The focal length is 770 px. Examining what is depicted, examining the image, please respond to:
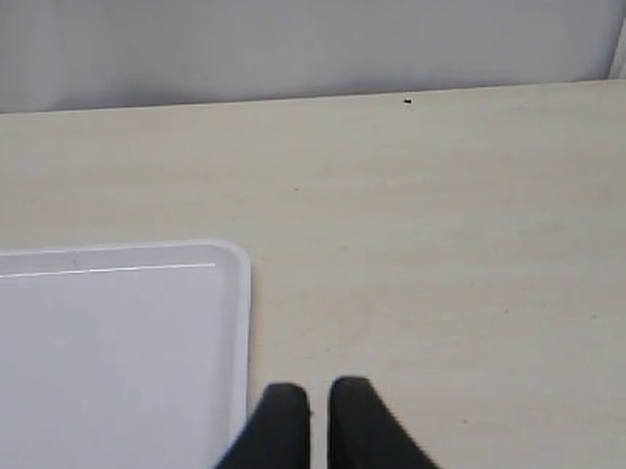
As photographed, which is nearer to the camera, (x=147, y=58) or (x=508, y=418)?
(x=508, y=418)

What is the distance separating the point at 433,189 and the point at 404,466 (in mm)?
474

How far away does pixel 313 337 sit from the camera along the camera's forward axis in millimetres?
422

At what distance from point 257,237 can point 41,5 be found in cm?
29.7

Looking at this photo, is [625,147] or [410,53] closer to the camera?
[625,147]

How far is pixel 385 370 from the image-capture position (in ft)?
1.307

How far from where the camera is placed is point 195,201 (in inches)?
21.53

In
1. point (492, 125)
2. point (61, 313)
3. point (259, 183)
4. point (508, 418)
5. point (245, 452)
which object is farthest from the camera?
point (492, 125)

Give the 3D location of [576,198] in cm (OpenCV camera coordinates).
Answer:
(17.9, -2.4, 53.2)

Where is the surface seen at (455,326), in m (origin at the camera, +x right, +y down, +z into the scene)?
(0.079, 0.051, 0.426)

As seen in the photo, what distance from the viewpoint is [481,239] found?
1.623 feet

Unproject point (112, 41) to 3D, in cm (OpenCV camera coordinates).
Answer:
(-17.0, -16.4, 65.5)

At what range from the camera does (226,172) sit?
0.580 meters

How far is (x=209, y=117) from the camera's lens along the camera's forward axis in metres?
0.662

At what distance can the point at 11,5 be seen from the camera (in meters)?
0.634

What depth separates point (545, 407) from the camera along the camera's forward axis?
0.375m

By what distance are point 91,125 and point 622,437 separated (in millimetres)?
486

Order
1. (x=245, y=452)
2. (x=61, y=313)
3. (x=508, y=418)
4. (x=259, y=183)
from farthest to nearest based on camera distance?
(x=259, y=183) → (x=61, y=313) → (x=508, y=418) → (x=245, y=452)

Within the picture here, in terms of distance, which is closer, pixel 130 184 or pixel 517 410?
pixel 517 410

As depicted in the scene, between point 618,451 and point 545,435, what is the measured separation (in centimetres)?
3.1

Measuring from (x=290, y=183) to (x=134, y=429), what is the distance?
24.4cm

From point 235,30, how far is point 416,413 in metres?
0.399

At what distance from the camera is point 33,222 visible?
1.741ft
